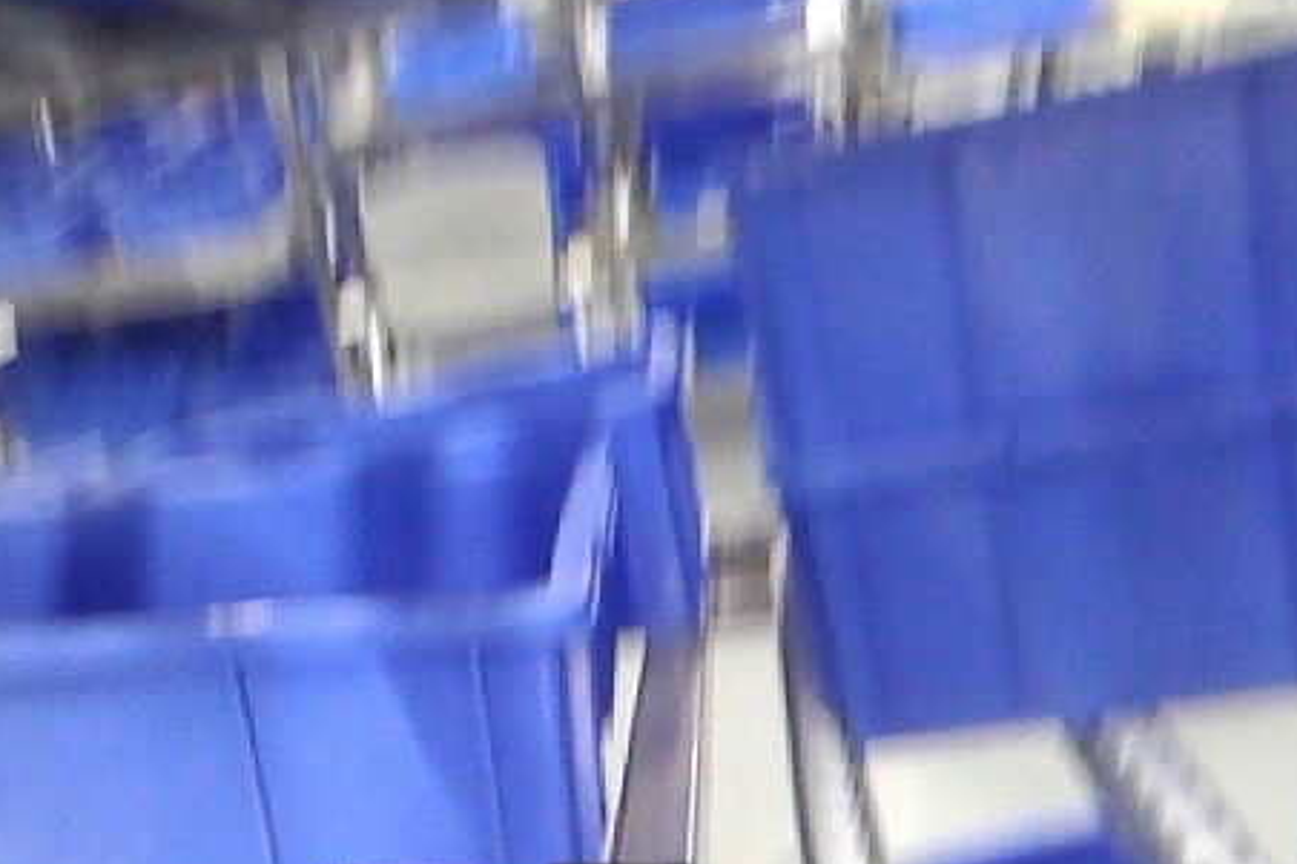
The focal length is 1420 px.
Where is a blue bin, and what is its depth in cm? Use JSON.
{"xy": [1080, 345], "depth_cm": 69.9}
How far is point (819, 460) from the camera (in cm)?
74.0
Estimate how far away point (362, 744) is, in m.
0.579
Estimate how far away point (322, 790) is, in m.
0.590
